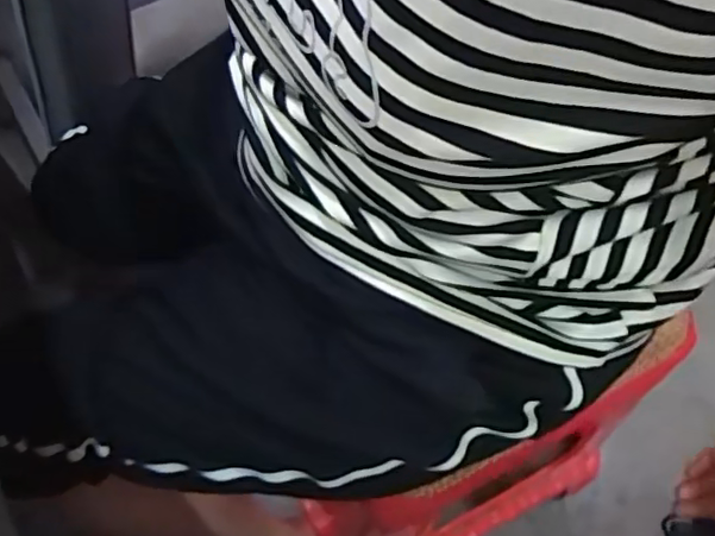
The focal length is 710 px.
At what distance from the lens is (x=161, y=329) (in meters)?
0.442

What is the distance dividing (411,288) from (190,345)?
15.4 centimetres

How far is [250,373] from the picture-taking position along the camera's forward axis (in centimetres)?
41.6

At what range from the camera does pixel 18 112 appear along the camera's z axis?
3.155ft

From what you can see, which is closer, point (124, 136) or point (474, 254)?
point (474, 254)

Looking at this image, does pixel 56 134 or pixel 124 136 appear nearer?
pixel 124 136

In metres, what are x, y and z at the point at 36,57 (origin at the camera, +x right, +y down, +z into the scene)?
(-0.305, -0.200, 0.663)

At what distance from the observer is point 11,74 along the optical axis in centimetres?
99.1

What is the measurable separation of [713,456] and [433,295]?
299 mm

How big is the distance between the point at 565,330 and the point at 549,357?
0.82 inches

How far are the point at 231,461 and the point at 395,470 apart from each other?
0.343 ft

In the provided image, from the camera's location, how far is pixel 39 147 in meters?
0.965

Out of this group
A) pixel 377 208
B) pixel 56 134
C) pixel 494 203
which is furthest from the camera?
pixel 56 134

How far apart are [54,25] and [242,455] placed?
0.447 m

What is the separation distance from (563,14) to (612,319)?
23.7 cm

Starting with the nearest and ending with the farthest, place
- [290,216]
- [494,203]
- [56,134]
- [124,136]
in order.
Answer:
[494,203], [290,216], [124,136], [56,134]

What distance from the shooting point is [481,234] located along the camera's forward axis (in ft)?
0.994

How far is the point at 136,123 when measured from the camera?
0.583 meters

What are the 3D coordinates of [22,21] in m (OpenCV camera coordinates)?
(-0.306, -0.225, 0.636)

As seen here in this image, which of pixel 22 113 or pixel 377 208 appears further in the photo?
pixel 22 113

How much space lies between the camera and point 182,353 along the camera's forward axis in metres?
0.434

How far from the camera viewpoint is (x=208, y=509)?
25.27 inches

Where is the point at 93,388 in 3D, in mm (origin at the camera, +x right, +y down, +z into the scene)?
(-166, 75, 443)
